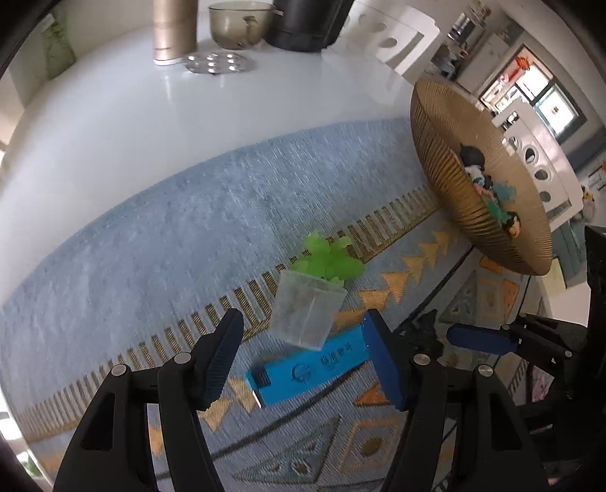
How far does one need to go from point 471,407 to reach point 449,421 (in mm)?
154

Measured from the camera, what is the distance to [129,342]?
10.8 centimetres

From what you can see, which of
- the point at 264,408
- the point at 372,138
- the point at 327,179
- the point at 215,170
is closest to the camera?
the point at 264,408

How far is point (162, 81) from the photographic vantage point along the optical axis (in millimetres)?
191

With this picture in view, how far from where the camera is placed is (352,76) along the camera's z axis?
0.905 feet

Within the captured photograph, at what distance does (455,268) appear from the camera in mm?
185

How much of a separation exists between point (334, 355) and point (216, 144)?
180 mm

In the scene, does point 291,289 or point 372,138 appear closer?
point 291,289

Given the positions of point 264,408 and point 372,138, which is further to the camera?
point 372,138

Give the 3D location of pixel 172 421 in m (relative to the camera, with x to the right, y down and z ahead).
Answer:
(-0.034, 0.045, 0.043)

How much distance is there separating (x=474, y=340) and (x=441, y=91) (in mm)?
291

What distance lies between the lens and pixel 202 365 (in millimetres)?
68

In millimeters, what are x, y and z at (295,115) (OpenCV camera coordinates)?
(-5, -136, 204)

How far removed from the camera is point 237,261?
0.142 meters

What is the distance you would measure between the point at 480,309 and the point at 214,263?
243 mm

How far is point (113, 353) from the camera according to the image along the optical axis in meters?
0.101

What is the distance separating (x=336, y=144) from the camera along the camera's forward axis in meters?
0.198

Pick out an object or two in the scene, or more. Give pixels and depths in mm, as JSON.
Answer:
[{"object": "blue box", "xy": [309, 369], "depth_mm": 119}]
